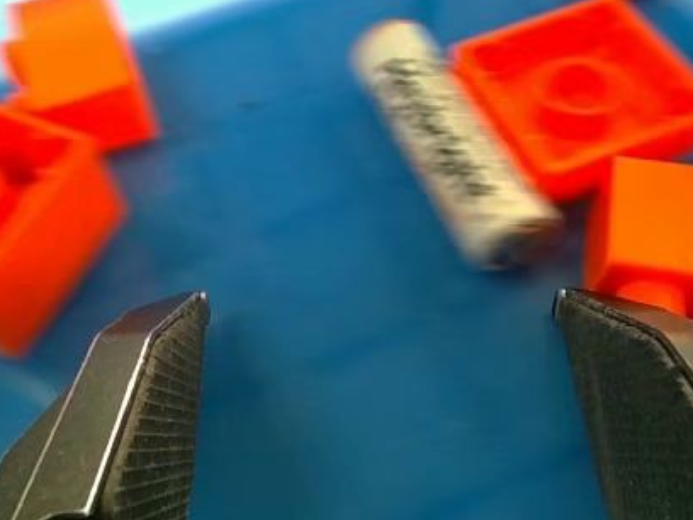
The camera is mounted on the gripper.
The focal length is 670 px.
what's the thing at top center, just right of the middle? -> Off-white cylinder with dark lettering
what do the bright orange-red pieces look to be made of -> Plastic
So how far away from us is the point @ x=456, y=145 in this picture? Tell me briefly. -> The point @ x=456, y=145 has a depth from the camera of 11.4cm.
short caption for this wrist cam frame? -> Open gripper above a blue surface
the depth at the spot at pixel x=326, y=206? Answer in a sentence. -> Along the camera's viewing axis, the spot at pixel x=326, y=206 is 12.3cm out.
